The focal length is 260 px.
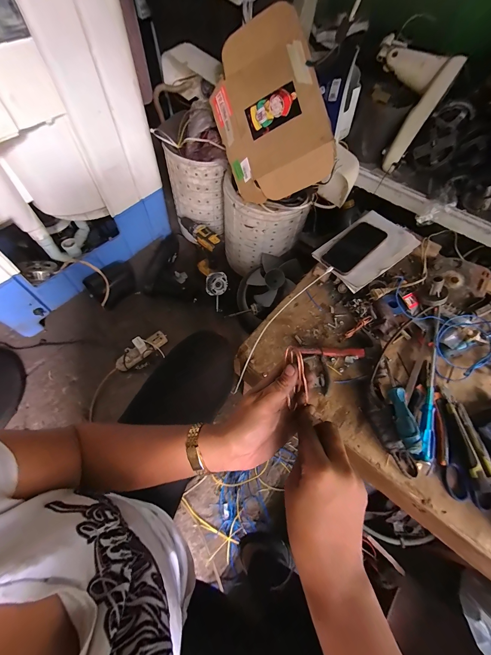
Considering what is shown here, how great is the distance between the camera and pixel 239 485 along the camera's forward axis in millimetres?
705

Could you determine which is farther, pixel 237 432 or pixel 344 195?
pixel 344 195

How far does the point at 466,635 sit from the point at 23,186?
4.628ft

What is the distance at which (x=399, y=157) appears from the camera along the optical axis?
674 millimetres

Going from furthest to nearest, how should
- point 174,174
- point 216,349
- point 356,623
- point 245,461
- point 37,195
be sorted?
point 174,174 → point 37,195 → point 216,349 → point 245,461 → point 356,623

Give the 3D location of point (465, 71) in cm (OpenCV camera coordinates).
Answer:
(58.8, -68.5, 68.4)

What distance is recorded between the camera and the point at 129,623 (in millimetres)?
221

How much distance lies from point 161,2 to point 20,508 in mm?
1380

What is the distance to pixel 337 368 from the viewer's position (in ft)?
1.754

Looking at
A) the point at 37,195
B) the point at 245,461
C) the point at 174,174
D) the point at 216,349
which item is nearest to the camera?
the point at 245,461

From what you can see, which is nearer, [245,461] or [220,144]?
[245,461]

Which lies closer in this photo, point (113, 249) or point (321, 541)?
point (321, 541)

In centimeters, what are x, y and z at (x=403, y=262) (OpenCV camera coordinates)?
(42.2, -17.3, 68.5)

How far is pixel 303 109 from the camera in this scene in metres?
0.596

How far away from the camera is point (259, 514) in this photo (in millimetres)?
671

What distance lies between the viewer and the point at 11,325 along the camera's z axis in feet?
2.712

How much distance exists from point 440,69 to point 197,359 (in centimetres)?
91.1

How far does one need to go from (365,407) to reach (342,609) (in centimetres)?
33.0

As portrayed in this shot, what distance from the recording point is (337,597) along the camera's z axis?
190mm

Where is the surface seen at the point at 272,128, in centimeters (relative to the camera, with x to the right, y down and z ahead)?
(6.7, -48.8, 63.0)

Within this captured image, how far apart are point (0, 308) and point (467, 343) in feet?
3.975

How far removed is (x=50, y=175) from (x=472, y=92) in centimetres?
115.8

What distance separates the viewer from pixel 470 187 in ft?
2.052
